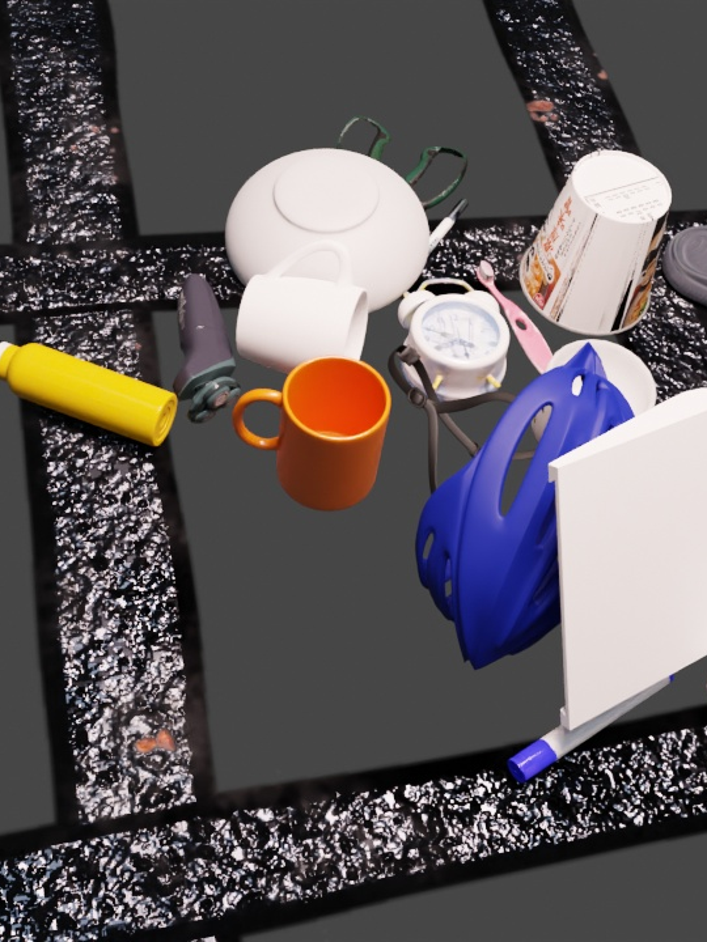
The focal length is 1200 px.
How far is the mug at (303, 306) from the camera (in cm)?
95.3
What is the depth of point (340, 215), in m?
0.994
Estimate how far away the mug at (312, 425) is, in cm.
89.5
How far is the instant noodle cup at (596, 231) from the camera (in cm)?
105.1
